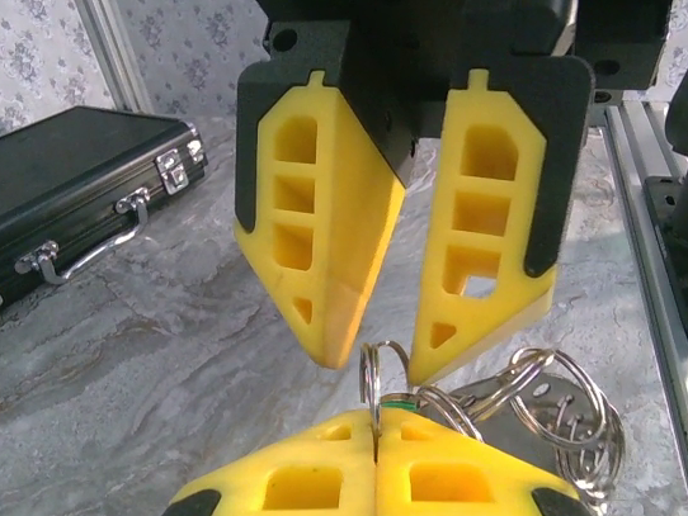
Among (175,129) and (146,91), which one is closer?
(175,129)

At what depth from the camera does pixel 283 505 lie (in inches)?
2.87

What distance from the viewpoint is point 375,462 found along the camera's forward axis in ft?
0.234

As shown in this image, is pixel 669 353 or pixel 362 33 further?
pixel 669 353

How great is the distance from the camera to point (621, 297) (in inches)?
13.52

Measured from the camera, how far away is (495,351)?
317mm

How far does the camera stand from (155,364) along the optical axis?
1.124 feet

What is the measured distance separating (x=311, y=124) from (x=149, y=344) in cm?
29.4

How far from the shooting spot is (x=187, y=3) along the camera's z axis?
2.371 feet

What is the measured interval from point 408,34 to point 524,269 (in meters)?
0.063

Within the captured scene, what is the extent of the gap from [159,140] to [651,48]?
1.498ft

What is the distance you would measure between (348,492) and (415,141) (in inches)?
4.77

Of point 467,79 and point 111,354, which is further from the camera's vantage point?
point 111,354

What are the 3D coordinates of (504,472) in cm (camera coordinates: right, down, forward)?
(2.2, 2.9, 6.7)

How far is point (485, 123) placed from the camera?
0.094 metres

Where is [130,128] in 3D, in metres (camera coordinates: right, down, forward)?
(-0.219, -0.133, 0.517)

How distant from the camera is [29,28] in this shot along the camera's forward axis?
0.675m
